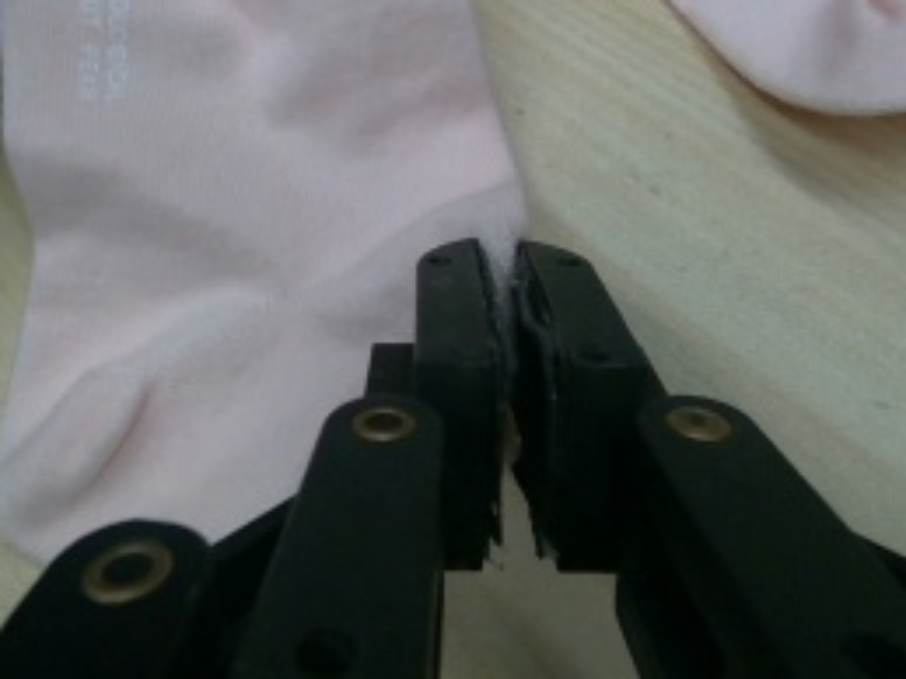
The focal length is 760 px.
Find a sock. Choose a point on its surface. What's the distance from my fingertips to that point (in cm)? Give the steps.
Where the fingertips would meet: at (492, 302), depth: about 11.2 cm
Sock: at (257, 145), depth: about 10.9 cm
Ahead = object depth - fingertip depth = 10.9 - 11.2 = -0.3 cm
Right of the fingertips: about -3.4 cm
Down from the fingertips: about -2.3 cm
Total distance = sqrt(ahead^2 + right^2 + down^2) = sqrt((-0.3)^2 + (-3.4)^2 + (-2.3)^2) = 4.1 cm
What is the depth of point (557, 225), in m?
0.126
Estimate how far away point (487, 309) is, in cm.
8.5
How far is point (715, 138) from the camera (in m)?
0.128
